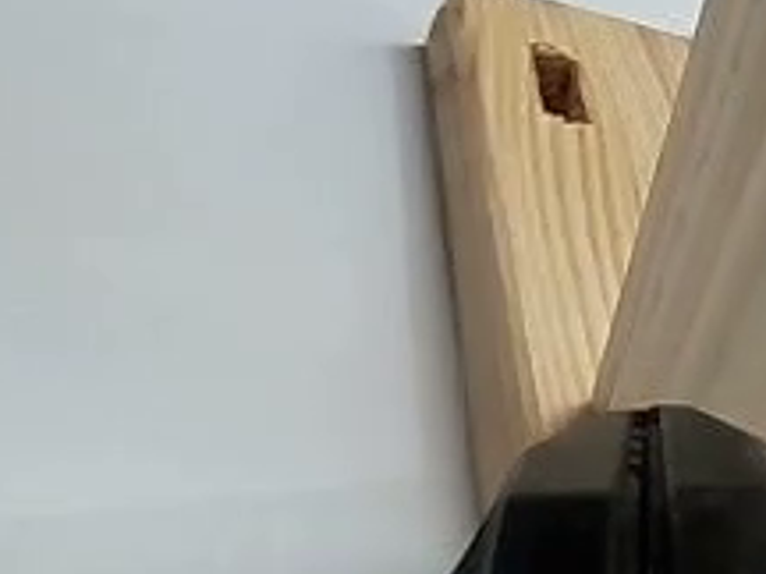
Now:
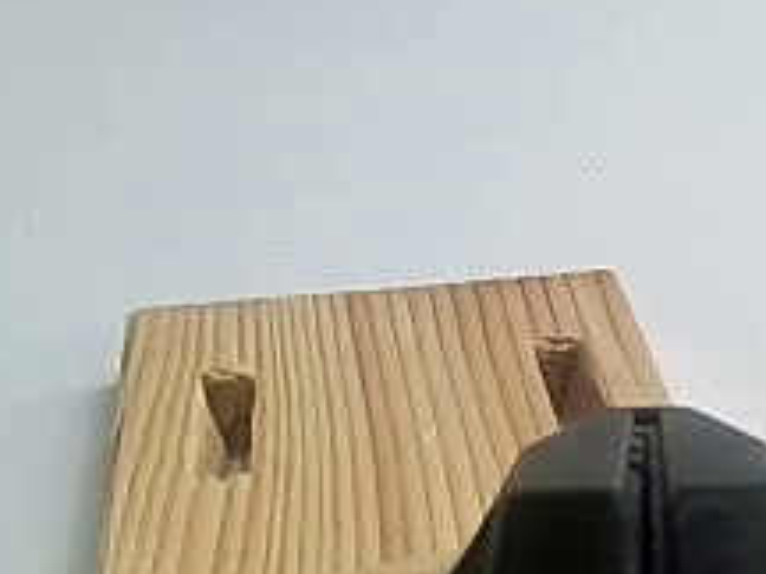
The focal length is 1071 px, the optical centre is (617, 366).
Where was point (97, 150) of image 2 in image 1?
out of view
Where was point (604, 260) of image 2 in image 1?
[670, 25]
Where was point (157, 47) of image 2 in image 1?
out of view
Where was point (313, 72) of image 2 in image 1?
out of view
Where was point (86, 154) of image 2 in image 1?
out of view
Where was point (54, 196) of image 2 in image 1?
out of view
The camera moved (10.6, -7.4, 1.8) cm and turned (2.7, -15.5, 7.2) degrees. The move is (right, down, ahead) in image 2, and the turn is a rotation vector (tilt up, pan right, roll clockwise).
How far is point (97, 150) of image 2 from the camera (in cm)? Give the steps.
Match in image 1: out of view, so can't triangulate
Depth ~ 35.7 cm
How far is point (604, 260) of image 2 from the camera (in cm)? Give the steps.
Match in image 1: (670, 25)
Lens distortion: small
With the camera's turn undone = (670, 25) rotated by (-2.7, 15.5, -7.2) degrees = (925, 43)
Disparity in x = 925 - 604 = 321 px
Pixels from centre = 925 - 617 = 308 px
Depth = (focal length * move right - pixels from centre * move ahead) / disparity = (1071 * 10.6 - 308 * 1.8) / 321 = (11352.6 - 554.4) / 321 = 10798.2 / 321 = 33.6 cm
